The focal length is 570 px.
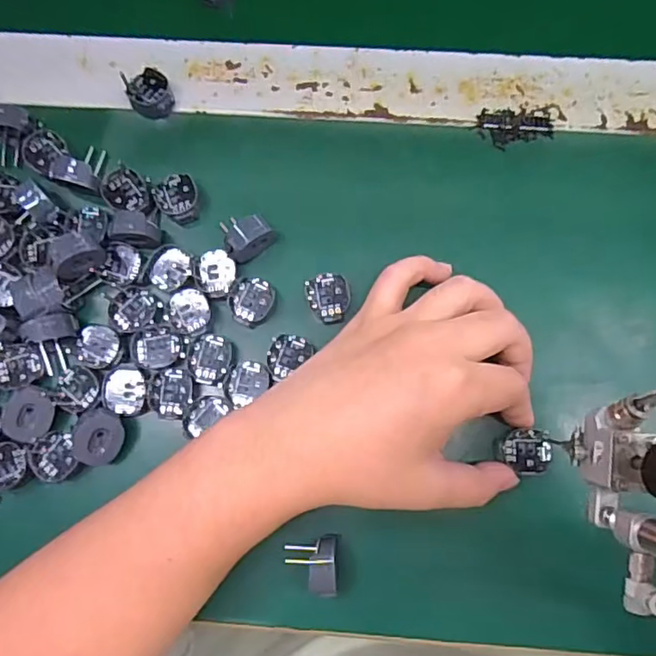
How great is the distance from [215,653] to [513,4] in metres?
0.587

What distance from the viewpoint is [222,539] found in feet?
0.828

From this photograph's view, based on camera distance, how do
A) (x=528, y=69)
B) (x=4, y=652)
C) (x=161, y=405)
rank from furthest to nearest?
1. (x=528, y=69)
2. (x=161, y=405)
3. (x=4, y=652)

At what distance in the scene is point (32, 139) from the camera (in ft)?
1.114

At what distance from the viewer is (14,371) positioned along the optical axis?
326 mm

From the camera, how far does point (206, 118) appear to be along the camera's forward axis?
35.2 cm

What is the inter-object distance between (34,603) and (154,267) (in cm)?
17.9

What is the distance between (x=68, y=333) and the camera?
324mm

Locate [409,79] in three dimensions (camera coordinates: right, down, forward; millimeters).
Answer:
(50, -154, 352)

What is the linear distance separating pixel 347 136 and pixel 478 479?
21.4cm

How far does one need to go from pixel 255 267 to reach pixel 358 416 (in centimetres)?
12.1

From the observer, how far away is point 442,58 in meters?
0.353

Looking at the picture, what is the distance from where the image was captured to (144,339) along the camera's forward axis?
0.325 metres

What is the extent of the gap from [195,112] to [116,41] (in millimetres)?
71

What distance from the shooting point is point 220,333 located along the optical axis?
12.86 inches

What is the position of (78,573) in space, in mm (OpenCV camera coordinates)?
(-112, 111, 256)

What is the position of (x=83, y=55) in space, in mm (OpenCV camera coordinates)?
(-156, -173, 360)

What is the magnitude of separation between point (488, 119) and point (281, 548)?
0.280 m

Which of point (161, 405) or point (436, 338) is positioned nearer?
point (436, 338)

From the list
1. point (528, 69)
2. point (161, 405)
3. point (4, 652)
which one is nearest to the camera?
point (4, 652)

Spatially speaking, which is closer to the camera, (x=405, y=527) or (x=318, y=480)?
(x=318, y=480)

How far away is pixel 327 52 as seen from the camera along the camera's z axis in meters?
0.356

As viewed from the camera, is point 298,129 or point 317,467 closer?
point 317,467
